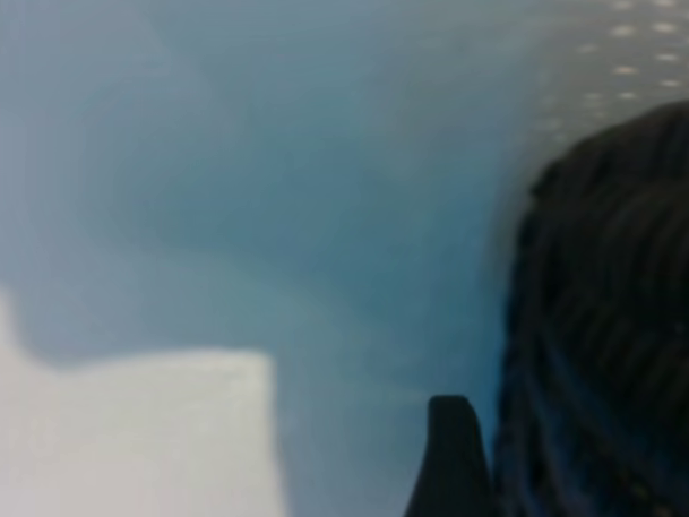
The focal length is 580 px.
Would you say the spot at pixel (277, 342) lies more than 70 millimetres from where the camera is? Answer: Yes.
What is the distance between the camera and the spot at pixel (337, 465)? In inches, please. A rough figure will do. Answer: ~5 inches.
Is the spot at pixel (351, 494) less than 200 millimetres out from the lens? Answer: Yes.
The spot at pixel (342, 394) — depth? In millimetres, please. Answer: ~124 millimetres.
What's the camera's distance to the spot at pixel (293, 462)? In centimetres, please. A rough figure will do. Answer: ~13 centimetres.
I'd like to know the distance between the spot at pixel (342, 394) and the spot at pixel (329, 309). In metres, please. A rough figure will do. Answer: ~0.02 metres.
